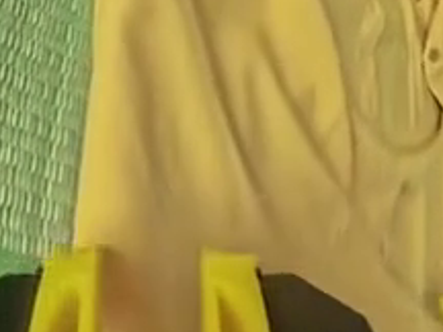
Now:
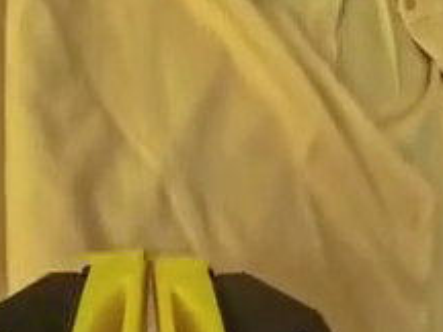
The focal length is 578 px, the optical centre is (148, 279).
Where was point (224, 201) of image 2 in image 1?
[272, 183]
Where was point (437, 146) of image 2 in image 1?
[438, 188]
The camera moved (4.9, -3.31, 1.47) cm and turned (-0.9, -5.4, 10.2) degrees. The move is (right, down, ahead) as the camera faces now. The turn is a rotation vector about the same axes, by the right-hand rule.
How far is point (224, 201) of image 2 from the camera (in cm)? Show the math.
Same point in image 1: (272, 183)
Lens distortion: small
Corrected for the turn = (272, 183) rotated by (0.9, 5.4, -10.2) degrees = (310, 145)
Disparity in x = 310 - 224 = 86 px
Pixels from centre = 310 - 148 = 162 px
Depth = (focal length × move right - pixels from centre × move ahead) / disparity = (578 × 4.9 - 162 × 1.47) / 86 = (2832.2 - 238.14) / 86 = 2594.06 / 86 = 30.2 cm
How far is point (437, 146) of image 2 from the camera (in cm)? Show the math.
Same point in image 1: (438, 188)
Lens distortion: too large to triangulate
Estimated depth ≈ 49.5 cm
